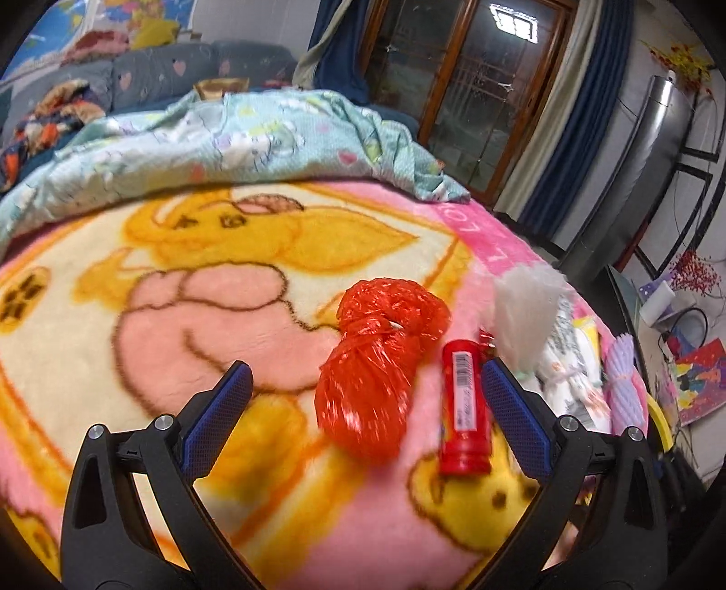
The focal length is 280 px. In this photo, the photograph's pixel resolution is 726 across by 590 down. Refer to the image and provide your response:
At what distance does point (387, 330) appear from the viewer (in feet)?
0.53

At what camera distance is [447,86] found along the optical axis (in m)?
1.85

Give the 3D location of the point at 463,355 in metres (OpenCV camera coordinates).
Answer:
(0.068, 0.044, 0.176)

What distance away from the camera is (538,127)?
142.5 centimetres

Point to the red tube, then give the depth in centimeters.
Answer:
(464,408), 14.6 centimeters

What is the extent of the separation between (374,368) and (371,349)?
0.58 inches

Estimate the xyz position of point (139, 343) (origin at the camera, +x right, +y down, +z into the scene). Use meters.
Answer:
(-0.152, 0.037, 0.144)

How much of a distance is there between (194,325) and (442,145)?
8.554 ft

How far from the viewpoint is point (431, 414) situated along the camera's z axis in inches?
6.56

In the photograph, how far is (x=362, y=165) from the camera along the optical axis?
394mm

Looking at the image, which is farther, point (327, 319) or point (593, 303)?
point (593, 303)

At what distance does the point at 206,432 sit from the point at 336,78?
8.506 feet

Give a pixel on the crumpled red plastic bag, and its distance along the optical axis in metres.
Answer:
(376, 371), 0.129 metres

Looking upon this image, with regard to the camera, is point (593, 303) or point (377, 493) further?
point (593, 303)

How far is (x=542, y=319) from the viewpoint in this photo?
131 millimetres

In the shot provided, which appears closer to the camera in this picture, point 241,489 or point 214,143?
point 241,489

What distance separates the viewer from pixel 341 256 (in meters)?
0.26

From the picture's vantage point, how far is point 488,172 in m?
2.12

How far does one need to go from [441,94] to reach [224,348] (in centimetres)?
254.5
